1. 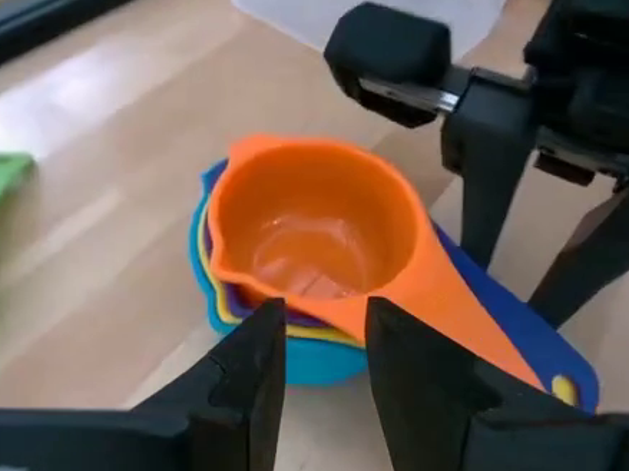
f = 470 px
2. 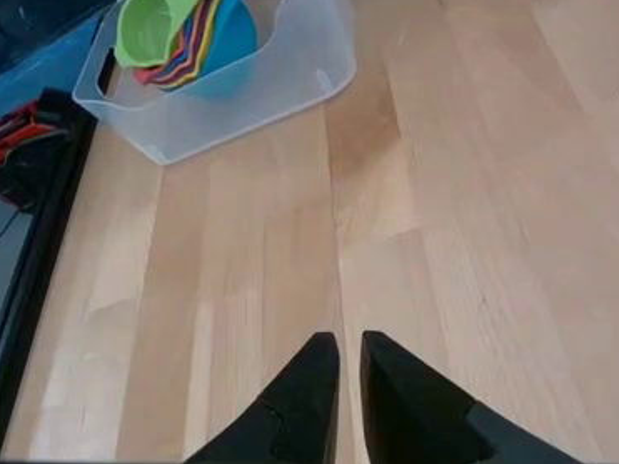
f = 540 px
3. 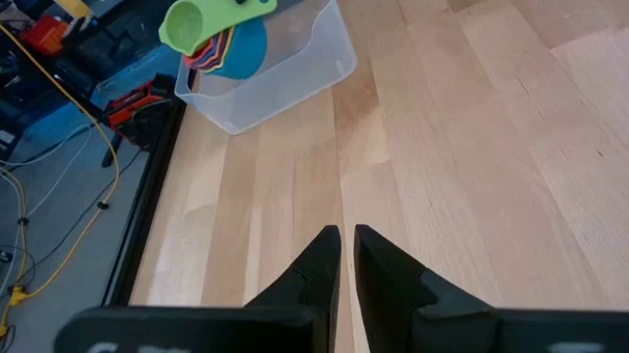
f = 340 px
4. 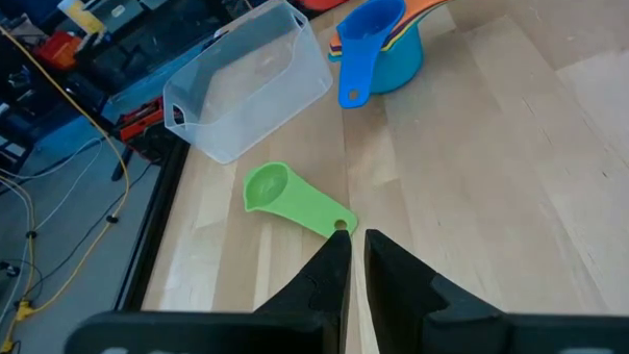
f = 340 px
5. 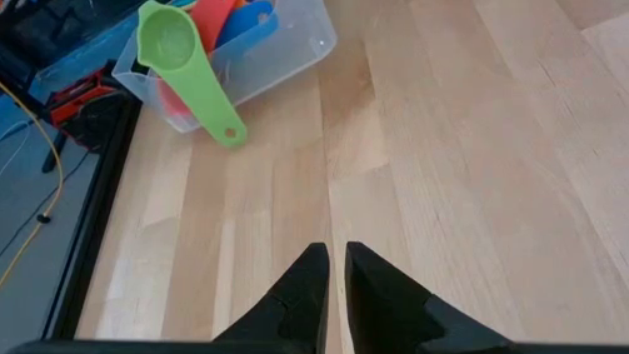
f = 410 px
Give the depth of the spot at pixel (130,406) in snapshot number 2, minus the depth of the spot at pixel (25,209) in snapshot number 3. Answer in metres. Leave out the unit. -2.792
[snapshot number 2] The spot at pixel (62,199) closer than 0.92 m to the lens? Yes
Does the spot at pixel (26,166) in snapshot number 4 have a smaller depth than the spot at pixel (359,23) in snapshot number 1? No
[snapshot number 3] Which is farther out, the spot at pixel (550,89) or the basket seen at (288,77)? basket seen at (288,77)
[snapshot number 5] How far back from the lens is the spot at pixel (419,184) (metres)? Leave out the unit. 0.266
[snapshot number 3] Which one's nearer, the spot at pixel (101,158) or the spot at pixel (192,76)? spot at pixel (192,76)
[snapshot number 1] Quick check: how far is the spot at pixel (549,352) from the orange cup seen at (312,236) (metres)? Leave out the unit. 0.090
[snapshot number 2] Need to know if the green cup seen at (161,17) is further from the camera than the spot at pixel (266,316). Yes
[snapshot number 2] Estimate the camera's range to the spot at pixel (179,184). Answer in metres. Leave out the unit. 0.411
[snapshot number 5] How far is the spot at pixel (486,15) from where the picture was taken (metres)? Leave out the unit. 0.324
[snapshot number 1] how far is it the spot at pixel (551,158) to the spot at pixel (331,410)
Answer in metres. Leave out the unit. 0.125
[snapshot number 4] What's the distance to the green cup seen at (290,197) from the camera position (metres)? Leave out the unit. 0.300
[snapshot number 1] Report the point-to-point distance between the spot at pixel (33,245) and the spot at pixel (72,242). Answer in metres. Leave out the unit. 0.018
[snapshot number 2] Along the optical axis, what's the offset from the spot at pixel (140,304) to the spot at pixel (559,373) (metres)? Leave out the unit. -0.139
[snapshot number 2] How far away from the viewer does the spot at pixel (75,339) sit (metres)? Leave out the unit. 0.364
